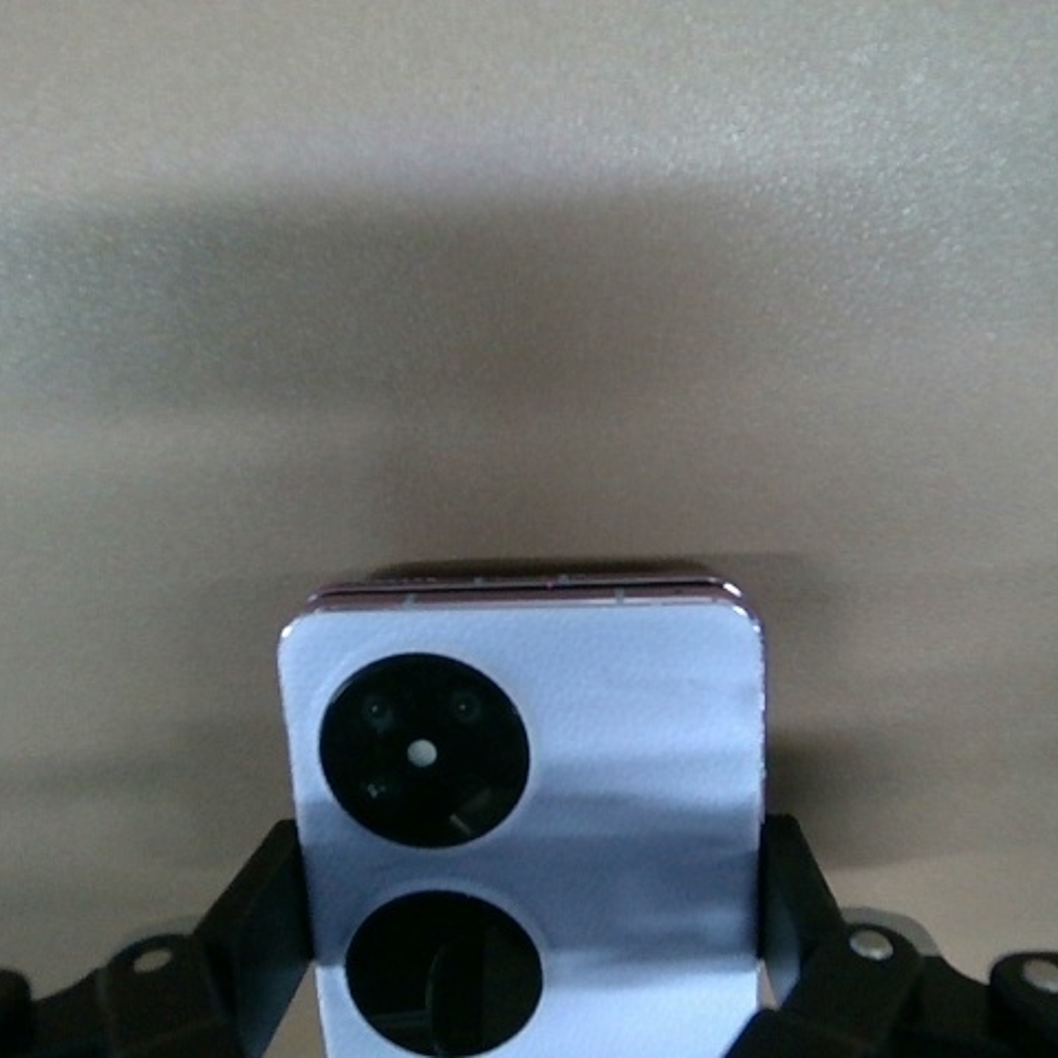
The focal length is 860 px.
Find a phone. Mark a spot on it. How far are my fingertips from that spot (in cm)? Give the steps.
Where the fingertips would meet: pixel (537, 843), depth ≈ 16.4 cm
Phone: pixel (527, 750), depth ≈ 12.4 cm
Ahead = object depth - fingertip depth = 12.4 - 16.4 = -4.0 cm
Right of the fingertips ≈ 0.1 cm
Down from the fingertips ≈ -2.8 cm
Distance = sqrt(ahead^2 + right^2 + down^2) = sqrt((-4.0)^2 + 0.1^2 + (-2.8)^2) = 4.9 cm
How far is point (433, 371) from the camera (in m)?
0.13
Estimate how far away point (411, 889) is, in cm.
12.9
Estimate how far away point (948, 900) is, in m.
0.15
